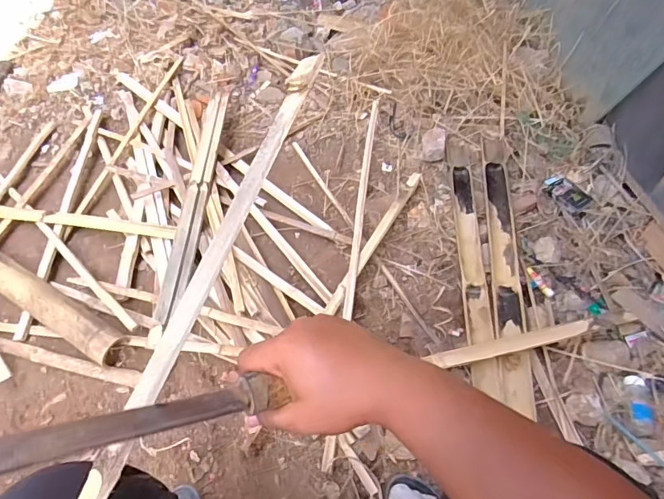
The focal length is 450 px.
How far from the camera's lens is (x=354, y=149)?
1306 millimetres

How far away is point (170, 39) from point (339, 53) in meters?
0.602

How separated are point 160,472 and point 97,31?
1.540 metres

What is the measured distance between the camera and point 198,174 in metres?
1.093

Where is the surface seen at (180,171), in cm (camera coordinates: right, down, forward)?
(-39.4, -20.4, 114.6)

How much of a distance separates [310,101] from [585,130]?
78.8cm

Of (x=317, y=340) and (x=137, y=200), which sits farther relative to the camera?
(x=137, y=200)

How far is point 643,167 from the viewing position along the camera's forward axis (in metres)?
1.109

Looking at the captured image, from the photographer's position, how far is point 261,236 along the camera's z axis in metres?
1.073

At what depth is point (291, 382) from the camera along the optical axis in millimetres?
340

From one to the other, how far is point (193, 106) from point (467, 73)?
0.841m

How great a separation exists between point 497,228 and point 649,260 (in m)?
0.319

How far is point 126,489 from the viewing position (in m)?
0.368

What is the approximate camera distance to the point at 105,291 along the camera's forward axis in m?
0.898

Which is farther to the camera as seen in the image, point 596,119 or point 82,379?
point 596,119

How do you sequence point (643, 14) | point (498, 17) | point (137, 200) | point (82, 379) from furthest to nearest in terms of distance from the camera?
point (498, 17), point (643, 14), point (137, 200), point (82, 379)

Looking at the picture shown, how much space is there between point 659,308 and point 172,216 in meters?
1.067

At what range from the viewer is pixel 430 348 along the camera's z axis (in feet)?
3.037

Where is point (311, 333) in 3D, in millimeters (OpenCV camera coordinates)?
(-16, 63, 345)

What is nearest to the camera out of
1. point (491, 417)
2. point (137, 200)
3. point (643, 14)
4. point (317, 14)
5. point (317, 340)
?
point (491, 417)

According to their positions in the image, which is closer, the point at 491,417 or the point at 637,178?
the point at 491,417

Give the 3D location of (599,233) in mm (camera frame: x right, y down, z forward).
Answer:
(614, -40, 1081)

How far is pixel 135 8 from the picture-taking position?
1.625m
